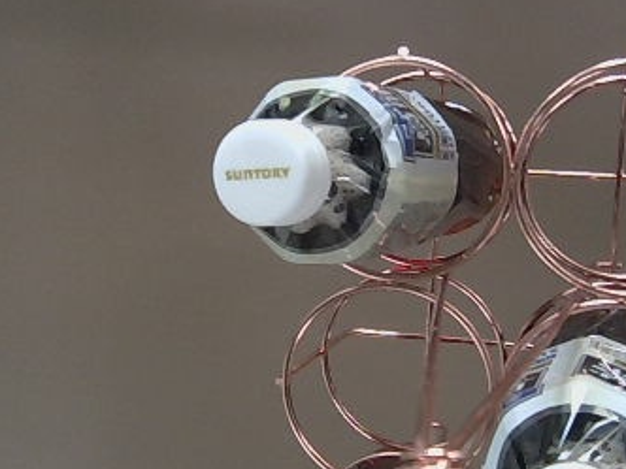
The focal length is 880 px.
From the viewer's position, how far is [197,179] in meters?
0.617

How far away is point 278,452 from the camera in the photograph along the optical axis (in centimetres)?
63.8

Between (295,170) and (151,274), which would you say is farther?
(151,274)

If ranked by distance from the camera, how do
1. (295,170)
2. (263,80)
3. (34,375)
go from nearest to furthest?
1. (295,170)
2. (263,80)
3. (34,375)

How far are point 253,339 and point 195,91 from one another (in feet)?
0.588

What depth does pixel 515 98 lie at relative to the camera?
1.936 ft

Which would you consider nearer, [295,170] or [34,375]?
[295,170]

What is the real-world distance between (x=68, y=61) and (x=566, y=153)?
346 mm

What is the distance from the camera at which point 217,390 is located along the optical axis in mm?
636

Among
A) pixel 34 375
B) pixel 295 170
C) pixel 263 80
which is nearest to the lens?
pixel 295 170

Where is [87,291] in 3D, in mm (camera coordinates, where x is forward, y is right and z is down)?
(635, -162, 41)

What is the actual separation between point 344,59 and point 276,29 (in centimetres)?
5.0

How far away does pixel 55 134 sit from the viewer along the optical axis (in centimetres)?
62.2

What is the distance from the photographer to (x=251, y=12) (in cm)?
59.9

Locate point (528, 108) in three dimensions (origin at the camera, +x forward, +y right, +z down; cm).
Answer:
(59.0, 14.5, -8.5)

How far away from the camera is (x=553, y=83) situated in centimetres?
58.6

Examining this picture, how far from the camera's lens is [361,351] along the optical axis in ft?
2.044

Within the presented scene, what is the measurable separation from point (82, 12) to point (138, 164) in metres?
0.109

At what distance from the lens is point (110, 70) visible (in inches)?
24.13

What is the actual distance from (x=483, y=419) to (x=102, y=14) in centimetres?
43.1

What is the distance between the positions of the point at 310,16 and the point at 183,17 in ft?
0.281

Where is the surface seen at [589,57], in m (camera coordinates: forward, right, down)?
(0.581, 0.183, -0.118)
